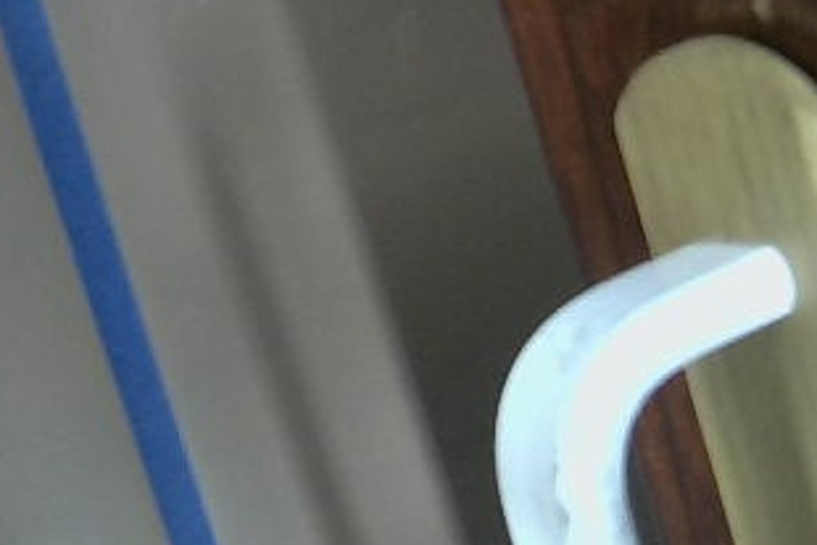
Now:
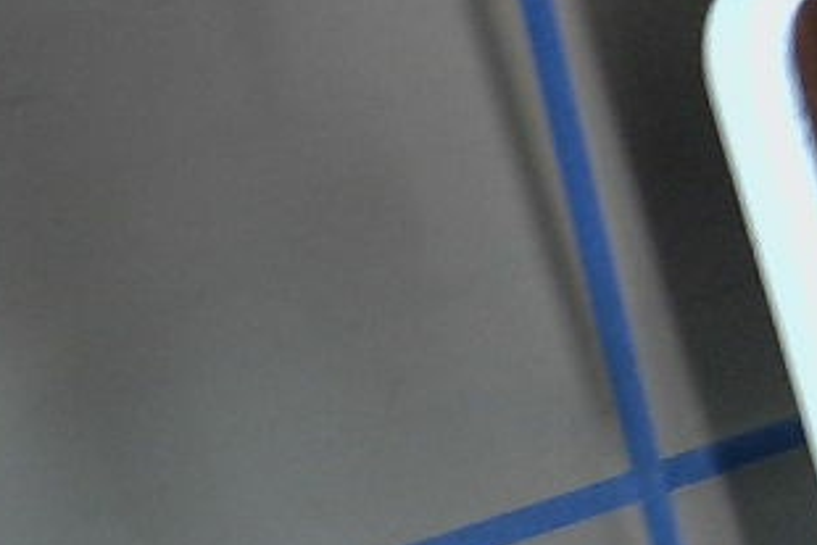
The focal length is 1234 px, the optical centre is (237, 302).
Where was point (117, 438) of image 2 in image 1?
out of view
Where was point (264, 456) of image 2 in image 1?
out of view
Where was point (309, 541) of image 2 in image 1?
out of view
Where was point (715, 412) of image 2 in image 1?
out of view
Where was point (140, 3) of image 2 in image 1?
out of view
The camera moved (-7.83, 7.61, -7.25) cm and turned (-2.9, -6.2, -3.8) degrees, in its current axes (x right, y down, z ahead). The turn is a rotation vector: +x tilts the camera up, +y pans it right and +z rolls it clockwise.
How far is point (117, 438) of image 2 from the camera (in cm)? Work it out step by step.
In image 1: out of view, so can't triangulate
Depth by eye ~ 34.3 cm
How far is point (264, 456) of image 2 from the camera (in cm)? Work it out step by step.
In image 1: out of view, so can't triangulate
Depth by eye ~ 35.4 cm
